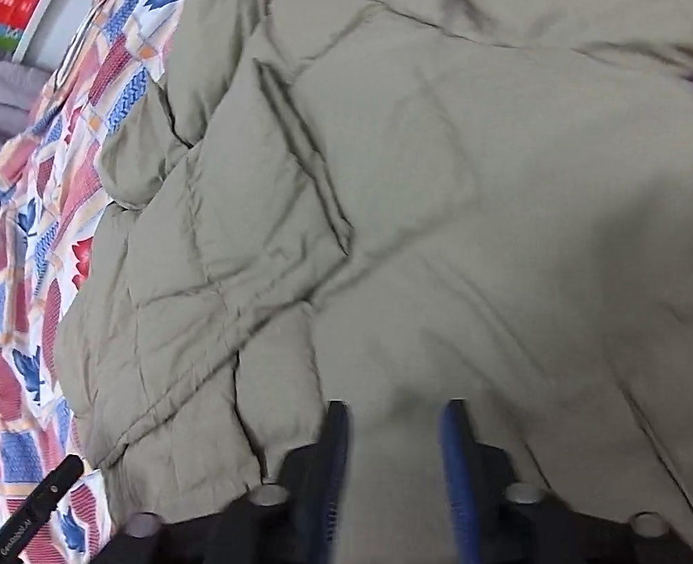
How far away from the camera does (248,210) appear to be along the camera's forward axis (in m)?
0.227

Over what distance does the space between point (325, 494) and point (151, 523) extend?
0.036 metres

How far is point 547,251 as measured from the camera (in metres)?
0.117

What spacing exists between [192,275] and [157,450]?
0.426 ft

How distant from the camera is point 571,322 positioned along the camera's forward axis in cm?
11.2

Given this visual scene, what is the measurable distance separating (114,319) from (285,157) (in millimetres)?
215

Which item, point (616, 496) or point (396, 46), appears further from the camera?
point (396, 46)

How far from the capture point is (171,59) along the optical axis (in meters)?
0.268

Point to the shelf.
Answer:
(44, 10)

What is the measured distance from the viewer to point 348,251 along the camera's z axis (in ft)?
0.584

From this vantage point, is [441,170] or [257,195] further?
[257,195]

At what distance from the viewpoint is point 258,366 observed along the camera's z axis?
209 mm

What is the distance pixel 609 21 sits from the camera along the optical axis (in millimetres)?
101

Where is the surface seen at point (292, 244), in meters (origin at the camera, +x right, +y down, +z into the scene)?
(-0.026, -0.018, 0.204)

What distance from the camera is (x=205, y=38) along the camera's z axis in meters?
0.243

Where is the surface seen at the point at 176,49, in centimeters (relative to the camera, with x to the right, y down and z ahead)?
(-12.8, -17.0, 26.0)

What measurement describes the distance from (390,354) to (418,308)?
20mm

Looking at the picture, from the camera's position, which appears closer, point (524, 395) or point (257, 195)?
point (524, 395)
